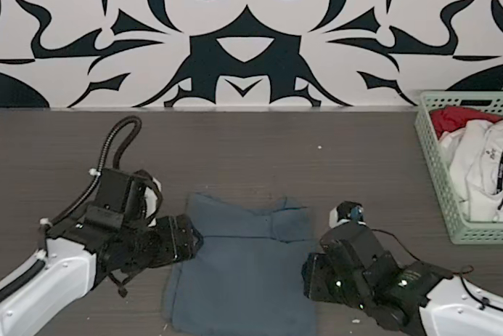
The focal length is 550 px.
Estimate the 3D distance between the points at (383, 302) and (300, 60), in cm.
67.2
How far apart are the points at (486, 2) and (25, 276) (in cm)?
99.8
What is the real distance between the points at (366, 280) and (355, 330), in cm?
28.5
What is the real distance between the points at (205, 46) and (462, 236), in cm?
62.2
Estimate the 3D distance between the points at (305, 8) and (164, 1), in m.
0.279
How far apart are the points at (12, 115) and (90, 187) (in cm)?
64.8
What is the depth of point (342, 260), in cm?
68.5
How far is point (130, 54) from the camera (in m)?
1.163
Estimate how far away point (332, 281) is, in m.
0.766
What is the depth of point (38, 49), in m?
1.153
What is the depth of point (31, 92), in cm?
124.0
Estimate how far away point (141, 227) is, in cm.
76.8
